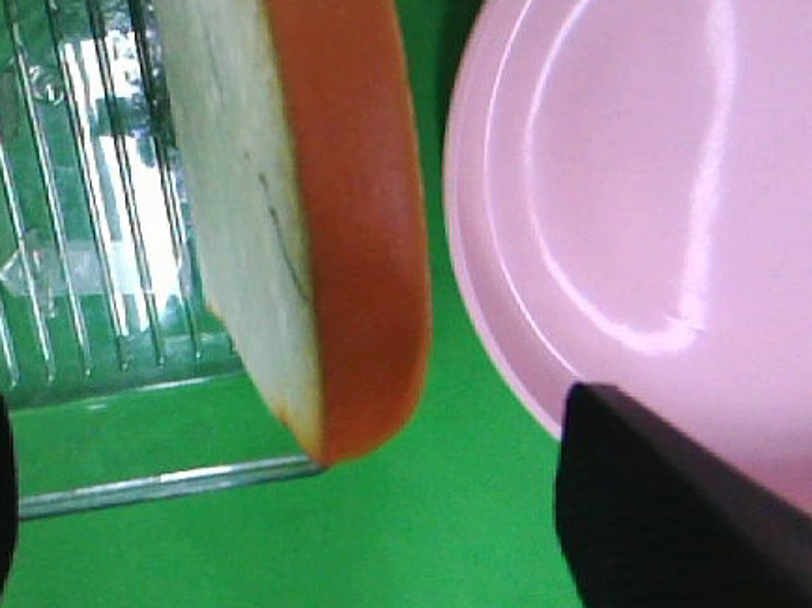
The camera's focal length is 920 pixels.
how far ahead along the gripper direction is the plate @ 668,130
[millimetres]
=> 147mm
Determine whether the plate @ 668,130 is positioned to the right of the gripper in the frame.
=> Yes
